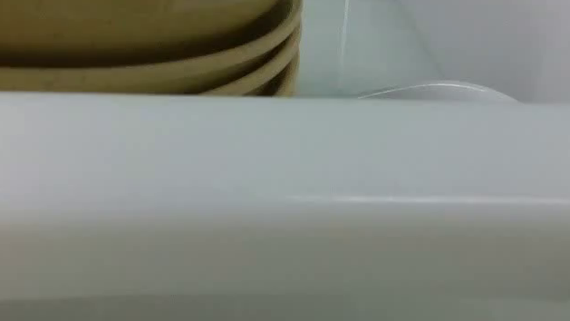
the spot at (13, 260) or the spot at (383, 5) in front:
spot at (13, 260)
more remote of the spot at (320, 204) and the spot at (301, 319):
spot at (301, 319)
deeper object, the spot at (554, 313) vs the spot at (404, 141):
spot at (554, 313)
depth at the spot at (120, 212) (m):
0.12
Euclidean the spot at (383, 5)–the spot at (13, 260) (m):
0.45
